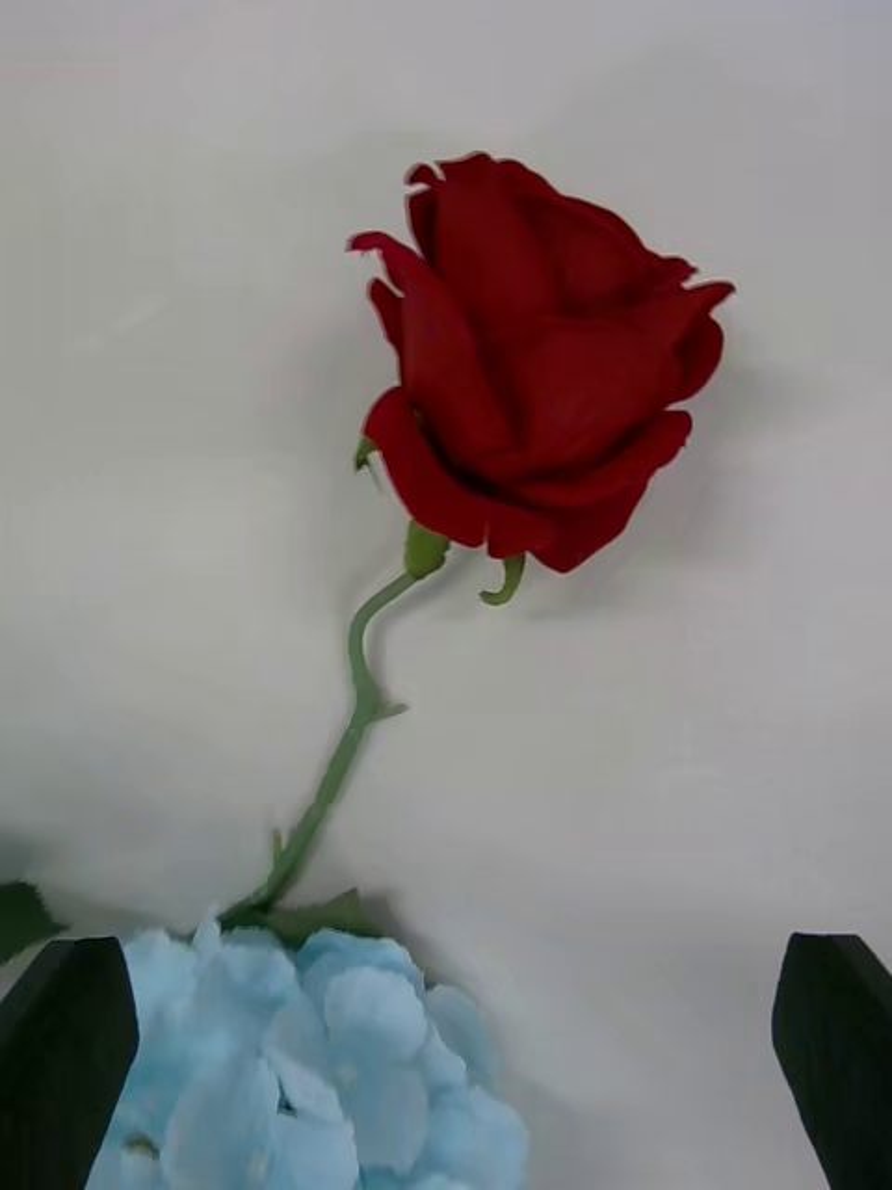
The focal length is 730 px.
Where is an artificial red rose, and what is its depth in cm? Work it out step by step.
Position in the image: (539, 369)
Endpoints: (421, 522), (592, 205)
Apparent size = √((592 − 421)² + (522 − 205)²) = 360 px
True size ≈ 6.7 cm
Distance = focal length × true size ÷ apparent size = 730 × 6.7 ÷ 360 = 13.6 cm
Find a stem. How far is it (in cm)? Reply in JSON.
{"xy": [370, 703], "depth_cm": 22.0}
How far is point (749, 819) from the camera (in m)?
0.20
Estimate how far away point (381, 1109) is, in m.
0.19
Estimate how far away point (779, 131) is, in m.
0.18
